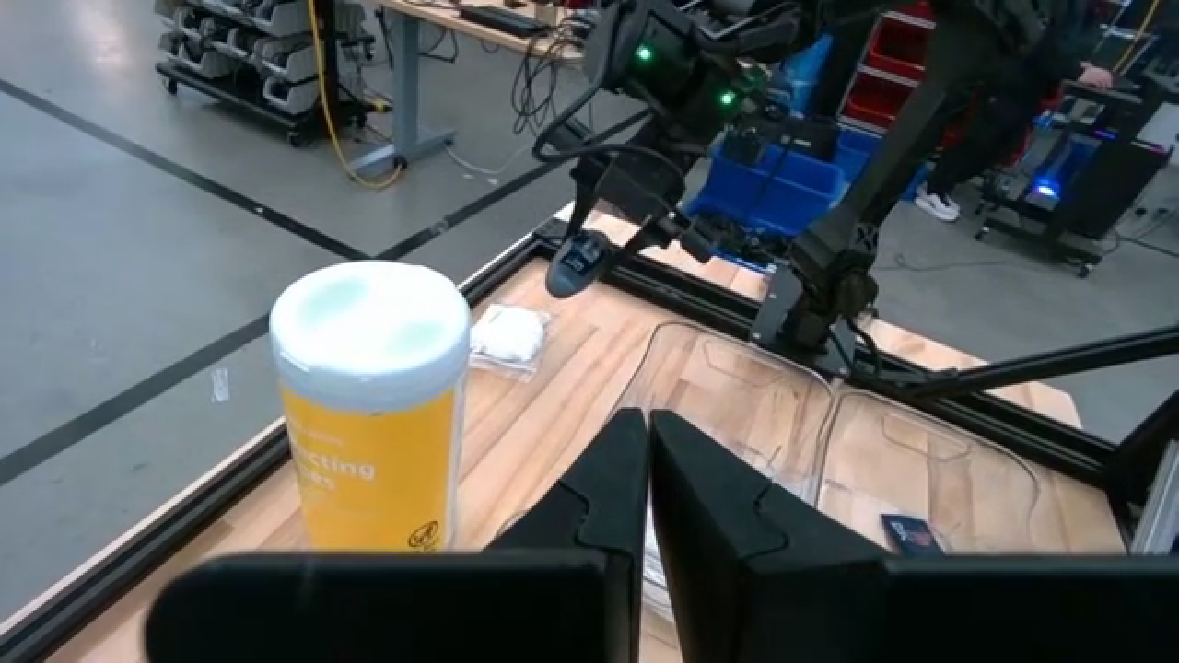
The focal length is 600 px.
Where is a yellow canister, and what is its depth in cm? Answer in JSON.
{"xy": [373, 428], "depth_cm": 31.5}
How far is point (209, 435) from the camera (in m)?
1.486
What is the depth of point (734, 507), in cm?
6.9
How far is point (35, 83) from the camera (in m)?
2.766
